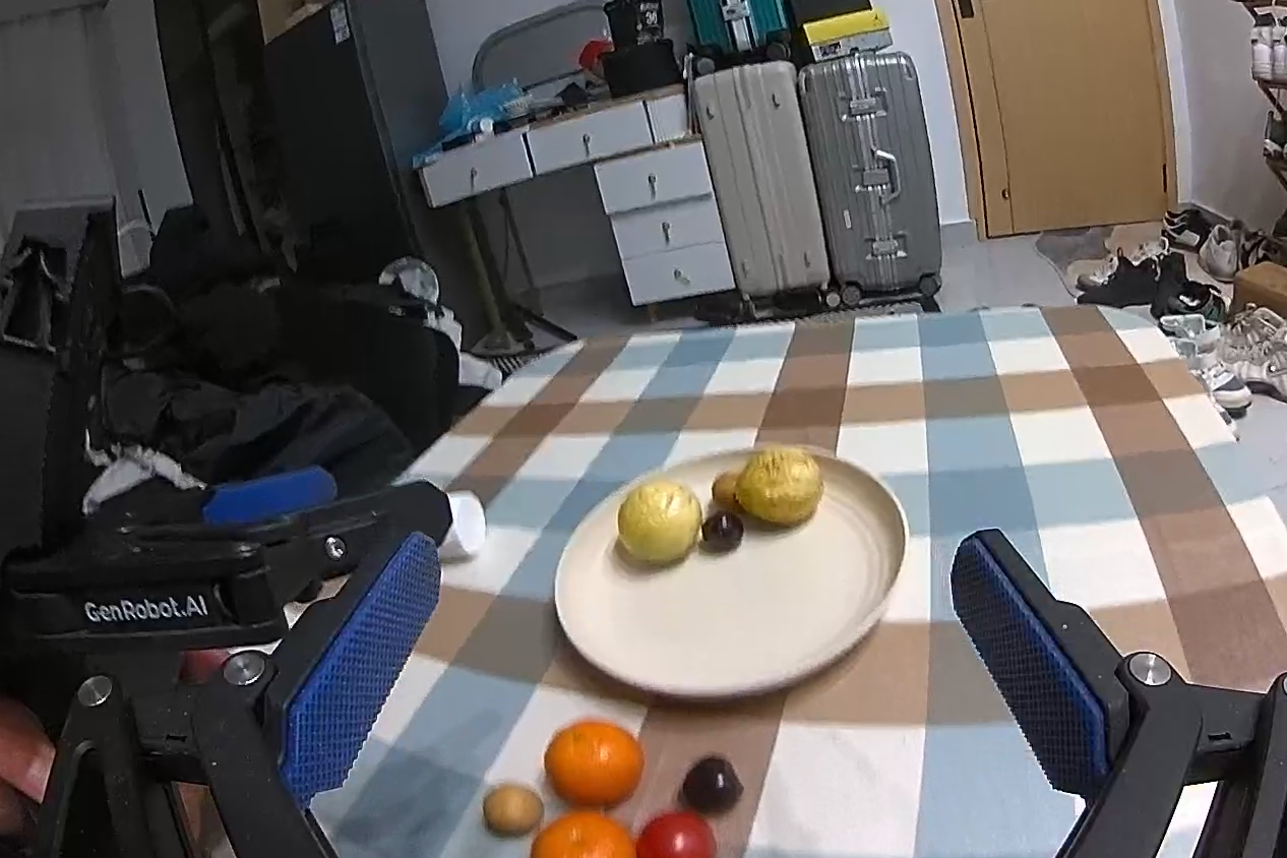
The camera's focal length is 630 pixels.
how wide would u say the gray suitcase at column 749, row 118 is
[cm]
About 29.2 cm
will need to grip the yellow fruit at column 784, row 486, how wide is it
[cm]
About 5.0 cm
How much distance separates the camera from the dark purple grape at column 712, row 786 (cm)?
About 20.8 cm
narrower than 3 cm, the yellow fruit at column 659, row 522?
No
